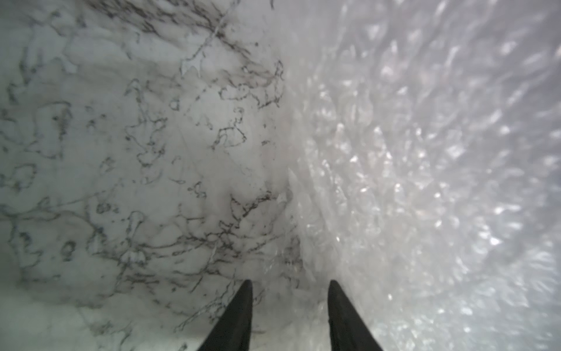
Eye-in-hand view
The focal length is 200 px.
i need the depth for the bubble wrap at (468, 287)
102 mm
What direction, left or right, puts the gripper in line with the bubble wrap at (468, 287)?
Right
